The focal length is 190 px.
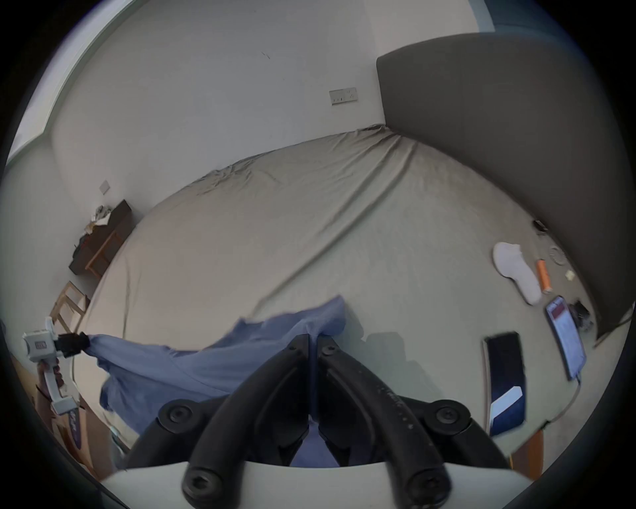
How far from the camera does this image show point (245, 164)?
1023 millimetres

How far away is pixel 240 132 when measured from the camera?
999 millimetres

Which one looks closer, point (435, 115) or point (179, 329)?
point (179, 329)

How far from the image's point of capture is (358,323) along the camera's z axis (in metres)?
0.26

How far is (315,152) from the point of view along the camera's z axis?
846 millimetres

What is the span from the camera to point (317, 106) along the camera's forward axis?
94.6 cm

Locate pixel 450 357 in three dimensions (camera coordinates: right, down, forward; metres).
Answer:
(0.177, 0.137, 0.186)

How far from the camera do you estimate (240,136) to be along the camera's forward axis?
1.02 metres

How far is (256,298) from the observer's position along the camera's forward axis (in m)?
0.33

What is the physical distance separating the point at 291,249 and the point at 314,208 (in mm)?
149

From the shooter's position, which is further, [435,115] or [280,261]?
[435,115]

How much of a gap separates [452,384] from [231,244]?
54.0 cm

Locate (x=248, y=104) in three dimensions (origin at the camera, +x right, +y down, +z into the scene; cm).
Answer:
(-43.3, -93.9, 87.4)

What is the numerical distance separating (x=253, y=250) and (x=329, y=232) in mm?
182

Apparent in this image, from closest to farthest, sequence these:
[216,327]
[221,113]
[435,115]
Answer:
[216,327] < [435,115] < [221,113]

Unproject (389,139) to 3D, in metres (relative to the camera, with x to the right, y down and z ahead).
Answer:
(0.365, -0.596, 0.806)

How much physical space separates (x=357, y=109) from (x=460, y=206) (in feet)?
3.35

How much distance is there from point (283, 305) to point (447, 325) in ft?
0.85

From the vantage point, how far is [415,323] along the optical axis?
23.4 cm

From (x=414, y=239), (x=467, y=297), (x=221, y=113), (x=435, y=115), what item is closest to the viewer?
(x=467, y=297)

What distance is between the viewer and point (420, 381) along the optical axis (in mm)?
180

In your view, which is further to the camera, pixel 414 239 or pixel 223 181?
pixel 223 181

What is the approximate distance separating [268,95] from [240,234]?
99.6 centimetres
